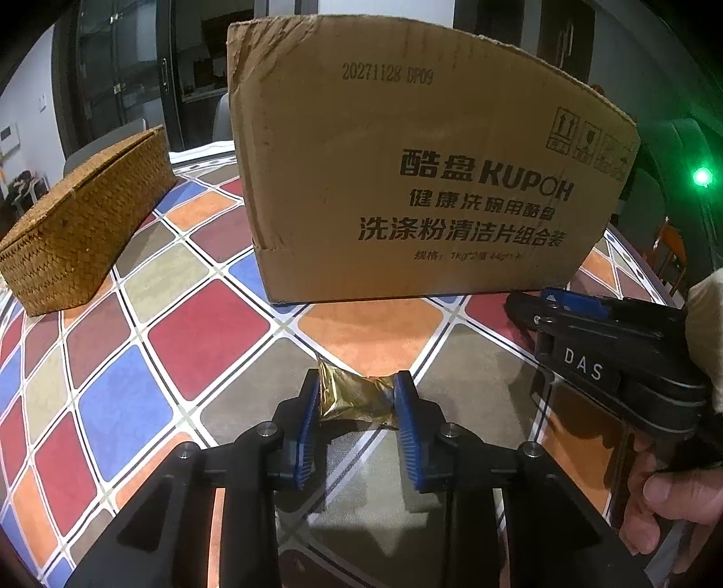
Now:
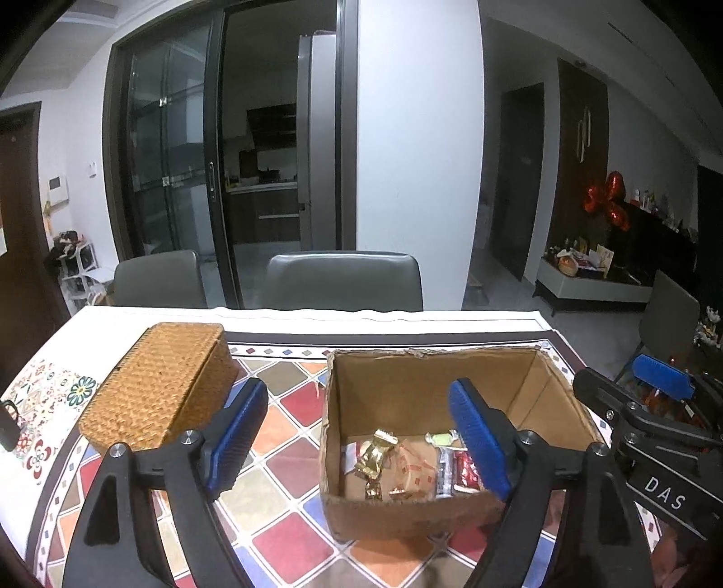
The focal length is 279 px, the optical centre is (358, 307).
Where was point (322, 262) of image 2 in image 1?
hidden
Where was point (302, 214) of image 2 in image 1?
hidden
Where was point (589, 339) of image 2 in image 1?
hidden
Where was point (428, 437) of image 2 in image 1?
hidden
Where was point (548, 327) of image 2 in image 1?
hidden
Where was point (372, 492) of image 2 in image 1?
hidden
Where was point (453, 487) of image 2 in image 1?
hidden
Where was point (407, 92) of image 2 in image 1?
out of view
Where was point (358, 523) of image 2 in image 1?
[291, 141]
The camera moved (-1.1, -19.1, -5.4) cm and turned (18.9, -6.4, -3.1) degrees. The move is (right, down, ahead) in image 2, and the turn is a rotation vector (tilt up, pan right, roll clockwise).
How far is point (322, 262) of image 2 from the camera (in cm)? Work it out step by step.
Match in image 1: hidden, so can't triangulate
Depth ≈ 63.0 cm
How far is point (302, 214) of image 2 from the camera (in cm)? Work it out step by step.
Match in image 1: hidden, so can't triangulate
Depth ≈ 149.2 cm
